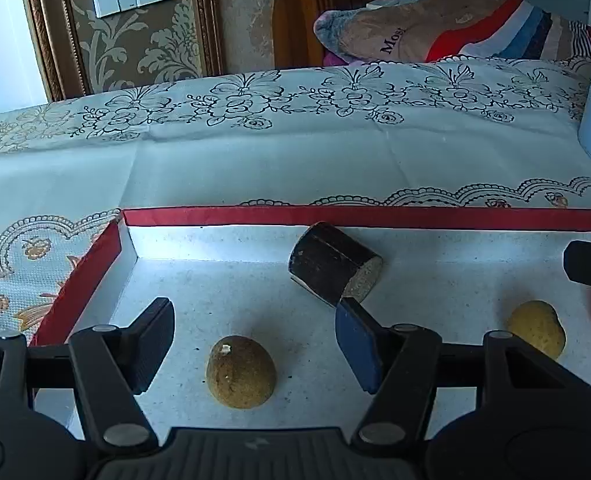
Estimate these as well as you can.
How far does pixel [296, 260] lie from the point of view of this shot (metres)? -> 0.204
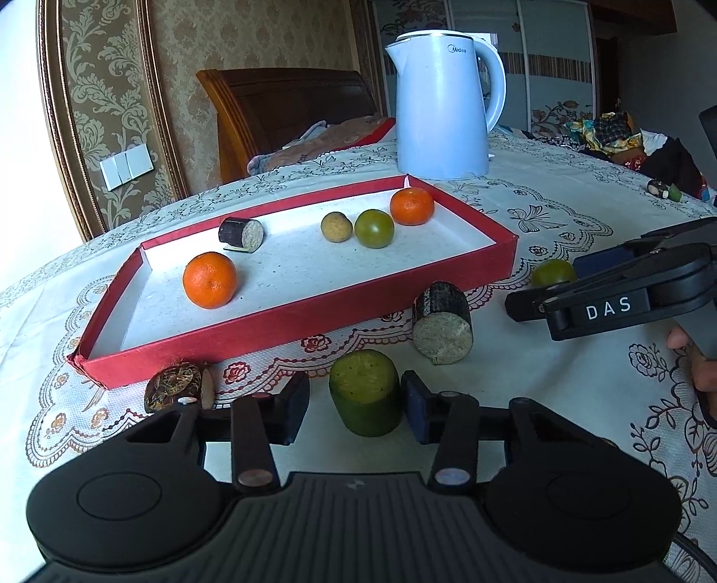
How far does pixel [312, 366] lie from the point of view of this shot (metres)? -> 0.190
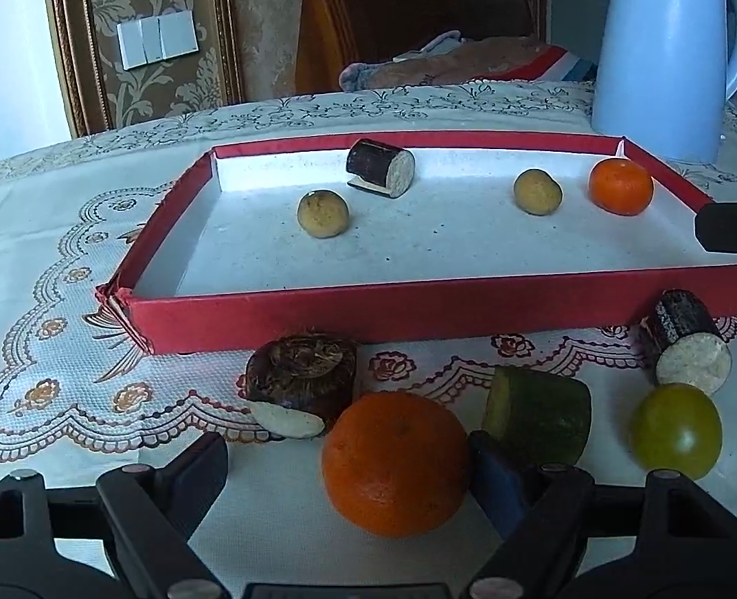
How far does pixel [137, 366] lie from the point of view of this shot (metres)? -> 0.201
